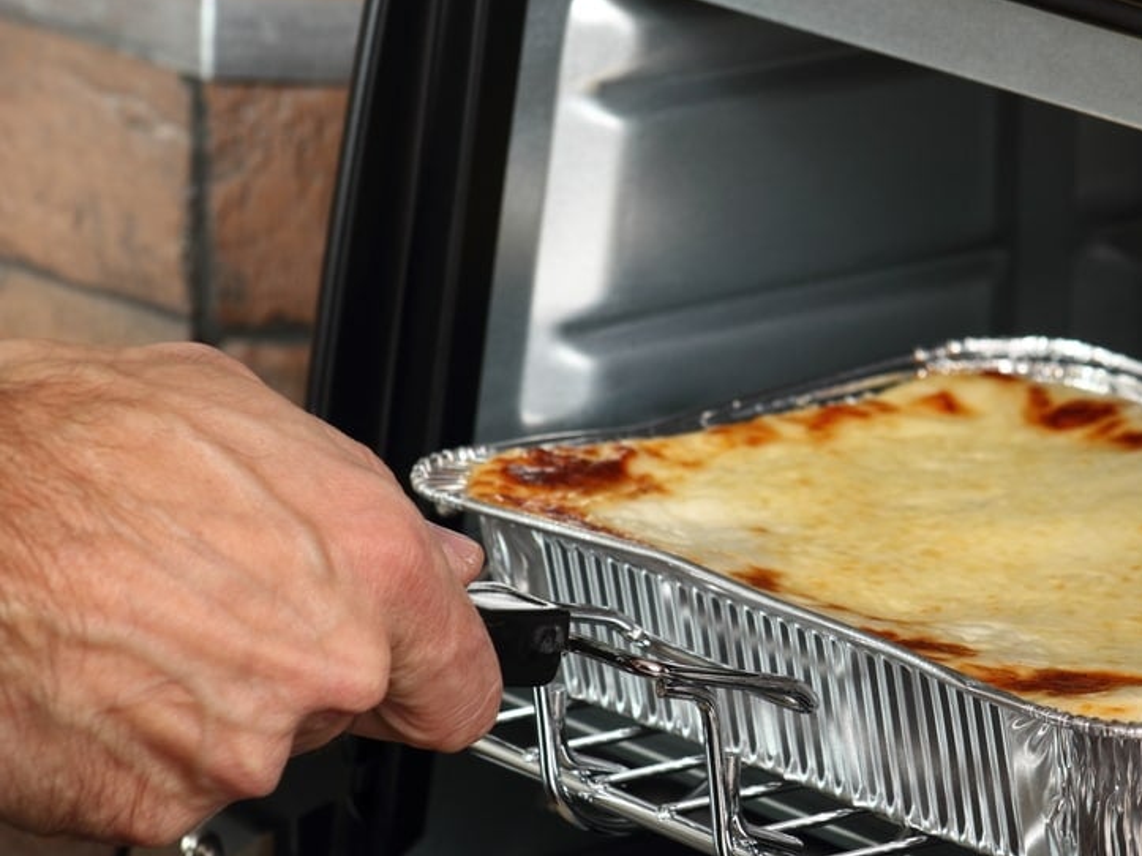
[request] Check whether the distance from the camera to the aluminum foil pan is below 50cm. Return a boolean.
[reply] False
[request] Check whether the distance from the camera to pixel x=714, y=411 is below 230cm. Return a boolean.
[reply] True
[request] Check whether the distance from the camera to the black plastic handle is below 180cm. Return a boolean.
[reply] True
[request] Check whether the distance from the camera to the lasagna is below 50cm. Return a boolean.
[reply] False
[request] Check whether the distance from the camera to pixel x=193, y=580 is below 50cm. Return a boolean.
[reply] False
